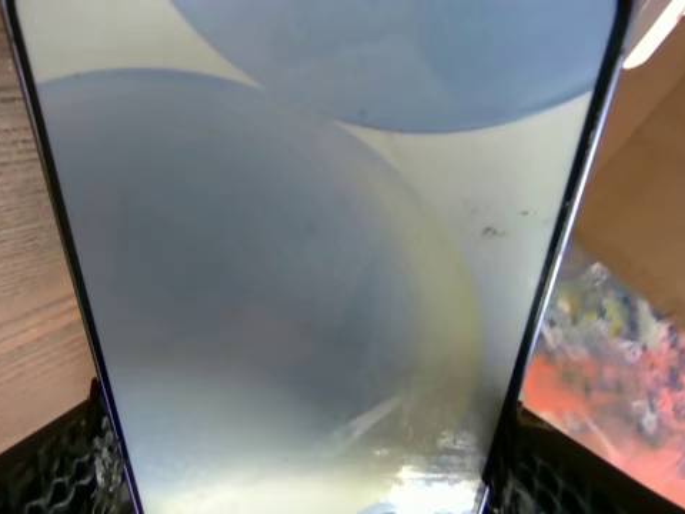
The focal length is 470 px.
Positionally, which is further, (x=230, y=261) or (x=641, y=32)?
(x=641, y=32)

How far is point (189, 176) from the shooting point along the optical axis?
2.43 inches

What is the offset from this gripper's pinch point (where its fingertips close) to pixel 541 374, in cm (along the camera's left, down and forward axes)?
(-44.1, 22.4, 94.6)

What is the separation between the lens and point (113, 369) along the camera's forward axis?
7.5 centimetres

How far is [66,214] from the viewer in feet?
0.208

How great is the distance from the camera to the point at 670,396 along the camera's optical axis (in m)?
0.866

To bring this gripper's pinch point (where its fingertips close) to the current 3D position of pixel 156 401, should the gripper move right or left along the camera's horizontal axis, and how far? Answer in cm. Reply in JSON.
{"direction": "left", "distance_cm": 2.5}

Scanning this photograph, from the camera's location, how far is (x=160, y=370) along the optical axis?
7.6 cm

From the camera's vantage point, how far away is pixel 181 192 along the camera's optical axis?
0.063 meters

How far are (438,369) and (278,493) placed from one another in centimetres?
4.2

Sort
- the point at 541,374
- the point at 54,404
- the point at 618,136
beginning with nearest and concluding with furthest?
the point at 54,404 < the point at 618,136 < the point at 541,374

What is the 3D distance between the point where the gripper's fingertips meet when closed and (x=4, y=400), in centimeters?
20.8

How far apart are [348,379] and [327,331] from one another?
0.41 inches

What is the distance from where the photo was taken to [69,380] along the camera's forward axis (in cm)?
24.4

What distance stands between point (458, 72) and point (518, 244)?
26 millimetres

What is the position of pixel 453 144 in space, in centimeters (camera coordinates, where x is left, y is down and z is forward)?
(-1.4, -1.5, 6.1)

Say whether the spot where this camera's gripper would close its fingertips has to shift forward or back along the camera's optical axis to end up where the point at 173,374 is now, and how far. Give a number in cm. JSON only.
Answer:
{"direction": "back", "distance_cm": 1.8}

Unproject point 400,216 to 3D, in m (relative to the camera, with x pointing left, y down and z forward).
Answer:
(-0.008, -0.006, 0.066)

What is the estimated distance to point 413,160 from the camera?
0.204 ft

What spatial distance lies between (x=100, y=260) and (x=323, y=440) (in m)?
0.050

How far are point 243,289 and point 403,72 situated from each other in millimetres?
38

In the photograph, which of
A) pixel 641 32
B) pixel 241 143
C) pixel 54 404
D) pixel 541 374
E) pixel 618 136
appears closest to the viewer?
pixel 241 143

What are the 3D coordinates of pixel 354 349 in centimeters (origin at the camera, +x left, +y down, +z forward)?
(-0.2, 1.5, 7.6)

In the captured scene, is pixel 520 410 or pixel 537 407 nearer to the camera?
pixel 520 410

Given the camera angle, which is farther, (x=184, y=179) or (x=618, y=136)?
(x=618, y=136)

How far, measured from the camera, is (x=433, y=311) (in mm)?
73
